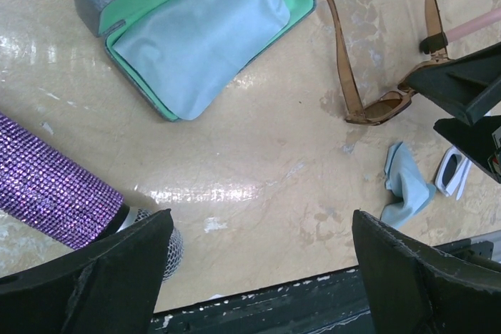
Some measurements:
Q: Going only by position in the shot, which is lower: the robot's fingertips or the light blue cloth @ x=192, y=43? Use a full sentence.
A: In the shot, the robot's fingertips appear lower than the light blue cloth @ x=192, y=43.
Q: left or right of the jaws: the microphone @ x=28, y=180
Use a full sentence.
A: In the photo, the microphone @ x=28, y=180 is found to the left of the gripper.
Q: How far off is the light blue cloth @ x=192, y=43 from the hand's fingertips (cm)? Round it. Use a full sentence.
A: The distance from the fingertips to the light blue cloth @ x=192, y=43 is 14 cm.
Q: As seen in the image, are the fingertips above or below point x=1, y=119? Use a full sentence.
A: The fingertips appear below point x=1, y=119 in the image.
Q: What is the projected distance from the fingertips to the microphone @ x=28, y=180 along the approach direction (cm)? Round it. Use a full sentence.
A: Only counting the approach direction, the microphone @ x=28, y=180 is forward of the fingertip plane by 2 cm.
